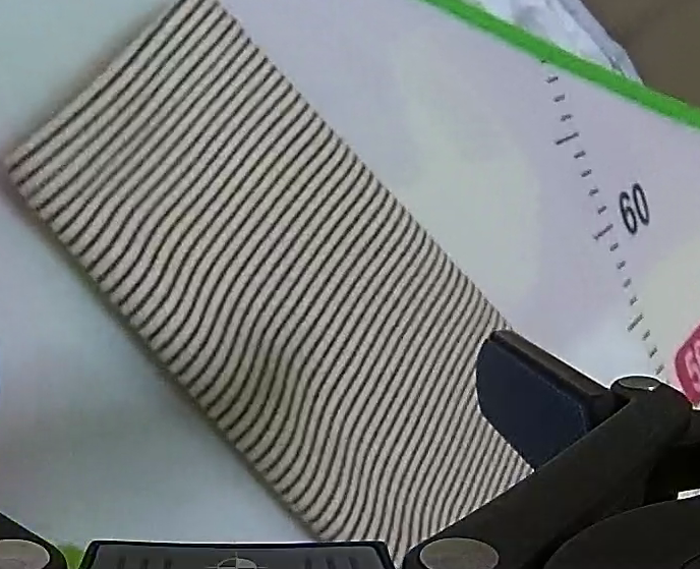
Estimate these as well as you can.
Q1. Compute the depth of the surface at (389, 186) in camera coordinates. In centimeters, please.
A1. approximately 27.8 cm

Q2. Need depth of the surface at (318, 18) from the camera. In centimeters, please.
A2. approximately 27.7 cm

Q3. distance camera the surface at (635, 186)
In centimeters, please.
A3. approximately 40.2 cm

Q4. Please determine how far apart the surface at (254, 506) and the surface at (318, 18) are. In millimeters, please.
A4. approximately 177 mm

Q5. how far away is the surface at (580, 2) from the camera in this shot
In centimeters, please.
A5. approximately 47.2 cm

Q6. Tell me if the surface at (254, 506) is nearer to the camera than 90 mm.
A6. no

